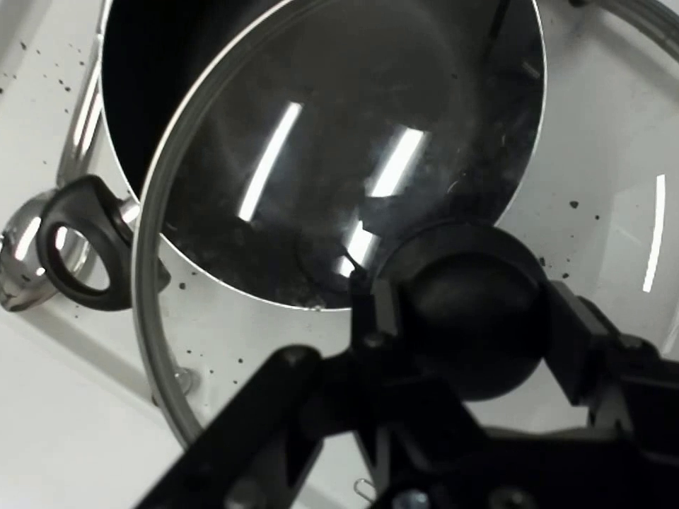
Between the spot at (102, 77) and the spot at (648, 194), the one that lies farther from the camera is the spot at (648, 194).
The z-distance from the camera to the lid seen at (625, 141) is thirty-six centimetres.
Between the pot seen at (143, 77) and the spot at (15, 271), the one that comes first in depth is the pot seen at (143, 77).
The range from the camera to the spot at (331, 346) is forty-three centimetres.
